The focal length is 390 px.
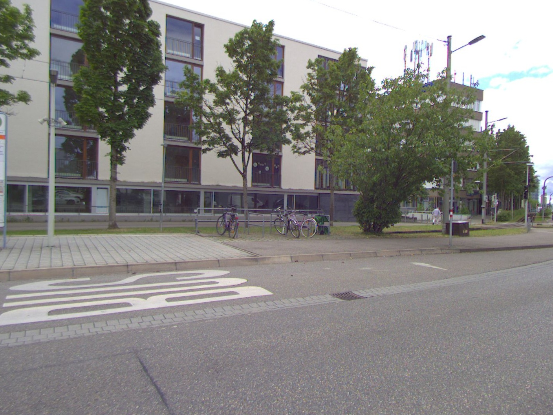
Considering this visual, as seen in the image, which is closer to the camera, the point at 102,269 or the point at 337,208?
the point at 102,269

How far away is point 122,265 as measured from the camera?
7.77m

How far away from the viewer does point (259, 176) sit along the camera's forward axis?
3207cm

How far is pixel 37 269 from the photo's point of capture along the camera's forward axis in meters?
6.98

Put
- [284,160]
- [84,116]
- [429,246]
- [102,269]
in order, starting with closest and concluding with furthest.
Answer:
[102,269] < [429,246] < [84,116] < [284,160]

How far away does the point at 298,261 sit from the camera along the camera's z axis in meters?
9.59

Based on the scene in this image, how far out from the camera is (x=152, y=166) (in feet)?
81.0

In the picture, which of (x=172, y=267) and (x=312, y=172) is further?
(x=312, y=172)

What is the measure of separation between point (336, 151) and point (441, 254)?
218 inches

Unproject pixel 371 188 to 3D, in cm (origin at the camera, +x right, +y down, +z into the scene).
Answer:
(412, -80, 1677)

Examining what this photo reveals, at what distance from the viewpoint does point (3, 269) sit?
678 centimetres

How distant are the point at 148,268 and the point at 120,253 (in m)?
1.12

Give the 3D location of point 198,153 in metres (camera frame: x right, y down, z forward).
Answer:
(-5.36, -3.57, 26.37)

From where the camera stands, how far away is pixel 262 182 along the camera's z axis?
95.8ft

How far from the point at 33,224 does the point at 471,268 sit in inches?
711

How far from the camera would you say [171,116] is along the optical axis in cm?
2789

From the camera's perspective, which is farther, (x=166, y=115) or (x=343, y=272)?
(x=166, y=115)

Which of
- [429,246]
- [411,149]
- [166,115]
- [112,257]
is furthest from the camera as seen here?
[166,115]

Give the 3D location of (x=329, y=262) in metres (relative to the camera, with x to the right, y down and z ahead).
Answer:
(1.31, 1.31, 9.57)

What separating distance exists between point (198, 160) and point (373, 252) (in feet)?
57.9

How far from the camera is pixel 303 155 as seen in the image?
30833 millimetres

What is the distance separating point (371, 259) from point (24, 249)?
8514 mm

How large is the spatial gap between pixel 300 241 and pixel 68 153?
19.2 metres
